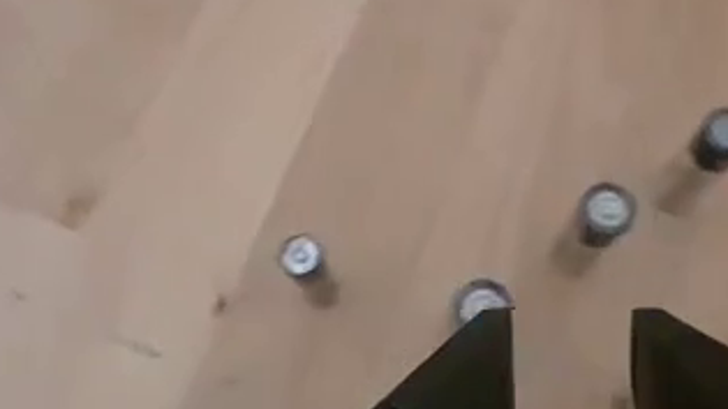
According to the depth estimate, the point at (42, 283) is 23.4 centimeters from the camera.
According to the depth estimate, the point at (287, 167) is 24.2 centimeters from the camera.
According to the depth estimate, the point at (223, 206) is 23.9 centimeters from the camera.
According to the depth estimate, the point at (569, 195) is 23.6 centimeters from the camera.
